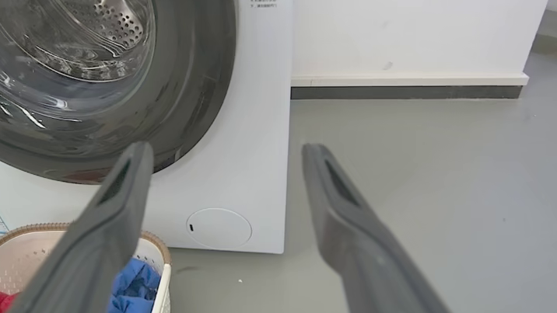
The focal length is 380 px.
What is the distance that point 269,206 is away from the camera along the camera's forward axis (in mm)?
630

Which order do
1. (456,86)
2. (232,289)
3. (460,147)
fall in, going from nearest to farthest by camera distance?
(232,289) → (460,147) → (456,86)

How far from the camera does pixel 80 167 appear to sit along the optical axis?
0.516 meters

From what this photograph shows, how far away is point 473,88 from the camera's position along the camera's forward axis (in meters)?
1.156

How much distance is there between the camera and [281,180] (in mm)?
593

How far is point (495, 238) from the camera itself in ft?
2.605

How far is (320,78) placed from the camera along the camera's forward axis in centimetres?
113.0

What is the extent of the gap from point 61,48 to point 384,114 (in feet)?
2.816

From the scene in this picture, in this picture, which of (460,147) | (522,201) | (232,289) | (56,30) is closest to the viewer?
(56,30)

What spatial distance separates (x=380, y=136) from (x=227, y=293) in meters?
0.584

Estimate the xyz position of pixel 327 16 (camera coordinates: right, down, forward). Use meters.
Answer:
(0.126, -0.370, 1.024)

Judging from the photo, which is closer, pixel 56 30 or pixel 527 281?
pixel 56 30

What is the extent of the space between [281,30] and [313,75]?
2.297ft

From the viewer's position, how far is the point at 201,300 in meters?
0.659

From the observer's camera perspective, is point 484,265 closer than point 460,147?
Yes

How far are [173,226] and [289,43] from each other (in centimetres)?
38.6

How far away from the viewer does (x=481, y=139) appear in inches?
40.71

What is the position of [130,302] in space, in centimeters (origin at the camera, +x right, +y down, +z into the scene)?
(-20.2, 19.9, 50.9)

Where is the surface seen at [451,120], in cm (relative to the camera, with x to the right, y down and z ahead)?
(45.2, -9.7, 109.3)

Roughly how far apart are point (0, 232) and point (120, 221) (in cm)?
80.8

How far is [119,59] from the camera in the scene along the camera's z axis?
51.4 centimetres

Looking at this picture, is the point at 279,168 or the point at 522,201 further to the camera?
the point at 522,201

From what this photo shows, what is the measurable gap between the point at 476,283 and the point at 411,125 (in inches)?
18.62
